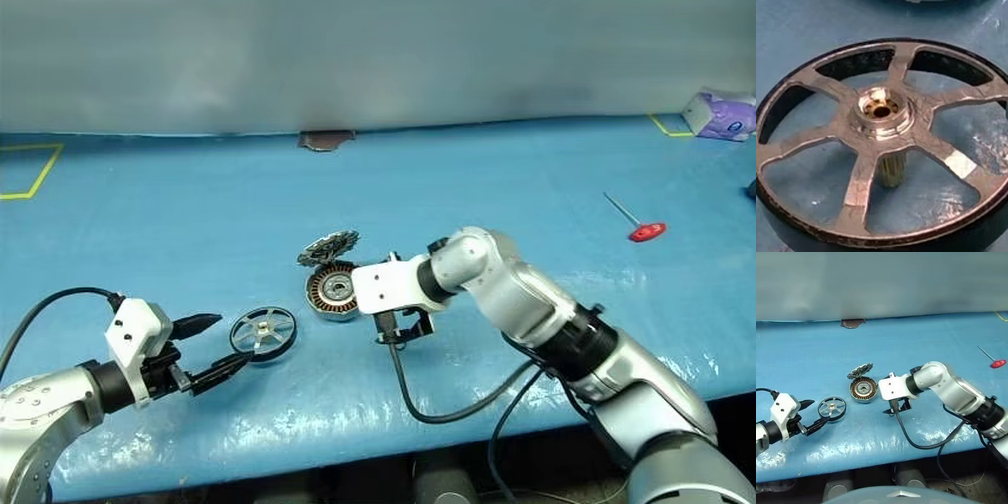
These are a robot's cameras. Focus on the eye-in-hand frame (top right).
As seen in the photo, which lies farther from the camera: the rotor @ <888, 153> or pixel <798, 102>?
pixel <798, 102>
As seen in the photo, which lies farther from the camera: pixel <757, 175> or pixel <849, 14>?
pixel <849, 14>
As seen in the photo, which lies farther from the camera: pixel <1002, 47> or pixel <927, 201>?
pixel <1002, 47>
